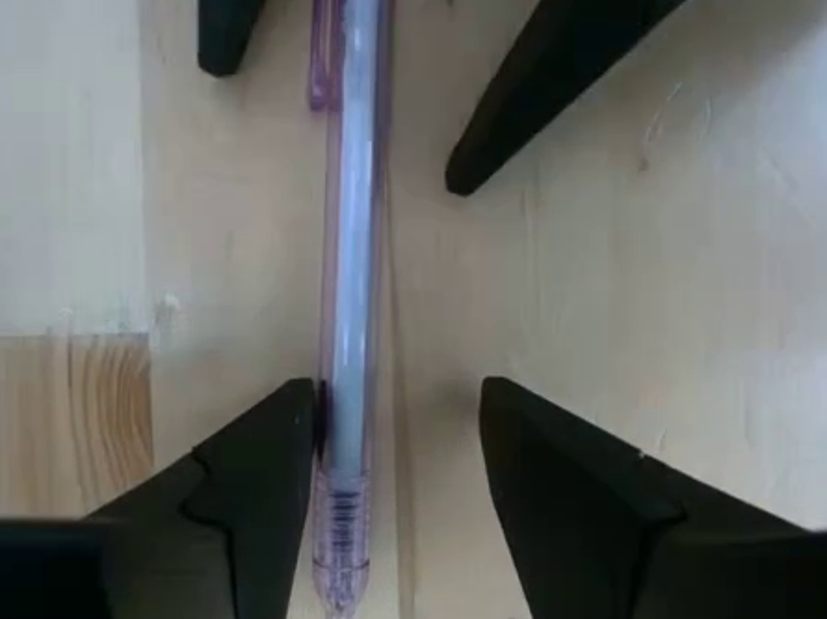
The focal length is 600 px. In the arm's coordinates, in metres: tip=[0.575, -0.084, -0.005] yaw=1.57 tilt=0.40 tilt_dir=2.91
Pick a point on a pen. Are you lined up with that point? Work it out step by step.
Pen: at (346, 92)
Going straight down, the gripper lands at: (399, 408)
Offset right in the image ≈ -0.009 m
Offset up in the image ≈ 0.057 m
Image right, in the arm's axes = (cos(yaw), sin(yaw)) = (cos(1.57), sin(1.57)) = (0.001, 1.000)
Image up, in the arm's axes = (-sin(yaw), cos(yaw)) = (-1.000, 0.001)
Move = offset right × image right + offset up × image up = -0.009 × (0.001, 1.000) + 0.057 × (-1.000, 0.001) = (-0.057, -0.009) m
Goal = tip + move = (0.575, -0.084) + (-0.057, -0.009) = (0.518, -0.093) m
Distance to move = √((-0.057)² + (-0.009)²) = 0.058 m
Lined up (within 0.02 m)? 0.058 ≥ 0.02, so no
